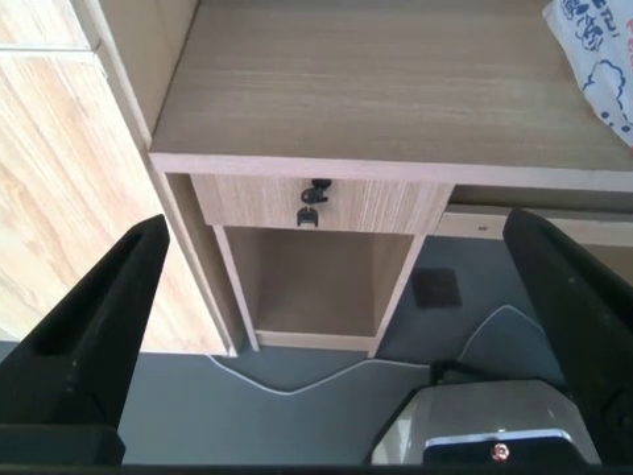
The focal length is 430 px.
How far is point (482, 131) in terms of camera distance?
0.468 meters

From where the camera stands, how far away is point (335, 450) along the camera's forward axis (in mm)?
952

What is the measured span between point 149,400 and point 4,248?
540mm

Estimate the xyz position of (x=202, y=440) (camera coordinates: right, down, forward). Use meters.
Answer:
(-0.255, 0.457, 0.957)

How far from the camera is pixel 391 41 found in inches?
21.77

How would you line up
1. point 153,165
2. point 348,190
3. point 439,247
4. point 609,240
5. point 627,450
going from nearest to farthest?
point 627,450 < point 153,165 < point 348,190 < point 609,240 < point 439,247

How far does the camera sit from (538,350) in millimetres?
1093

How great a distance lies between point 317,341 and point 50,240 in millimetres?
620

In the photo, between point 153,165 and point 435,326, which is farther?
point 435,326

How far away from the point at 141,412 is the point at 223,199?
71.3cm

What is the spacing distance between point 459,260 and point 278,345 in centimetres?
54.9

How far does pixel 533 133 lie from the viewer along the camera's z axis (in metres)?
0.469

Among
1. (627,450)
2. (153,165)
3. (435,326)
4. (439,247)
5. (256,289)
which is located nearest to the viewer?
(627,450)

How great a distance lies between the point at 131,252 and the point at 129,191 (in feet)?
1.368

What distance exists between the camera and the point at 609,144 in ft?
1.525

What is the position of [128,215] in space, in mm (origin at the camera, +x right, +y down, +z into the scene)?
(-233, -26, 531)

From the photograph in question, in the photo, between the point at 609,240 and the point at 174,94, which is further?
the point at 609,240

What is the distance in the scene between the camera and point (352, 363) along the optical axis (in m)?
1.061

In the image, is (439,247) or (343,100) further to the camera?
(439,247)

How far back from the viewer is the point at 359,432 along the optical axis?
975 millimetres

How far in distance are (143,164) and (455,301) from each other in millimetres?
925

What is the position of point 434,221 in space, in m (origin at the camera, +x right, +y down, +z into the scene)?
(0.146, -0.019, 0.546)

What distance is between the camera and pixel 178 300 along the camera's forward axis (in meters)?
0.749
